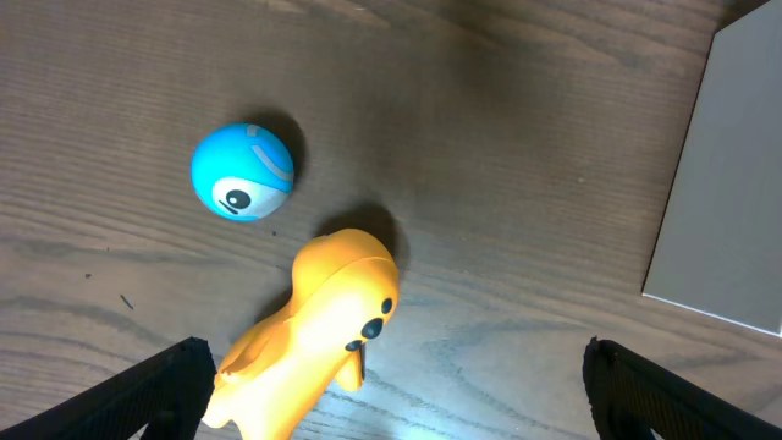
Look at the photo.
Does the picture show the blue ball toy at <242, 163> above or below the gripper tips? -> Above
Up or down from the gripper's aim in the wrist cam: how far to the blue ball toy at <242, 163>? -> Up: 0.5 cm
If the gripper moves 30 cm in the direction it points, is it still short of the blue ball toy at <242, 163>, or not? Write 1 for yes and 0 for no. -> 0
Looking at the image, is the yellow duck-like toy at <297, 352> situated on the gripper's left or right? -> Left
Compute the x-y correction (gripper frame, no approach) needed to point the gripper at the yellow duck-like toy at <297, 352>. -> Left: 5.1 cm; down: 8.3 cm
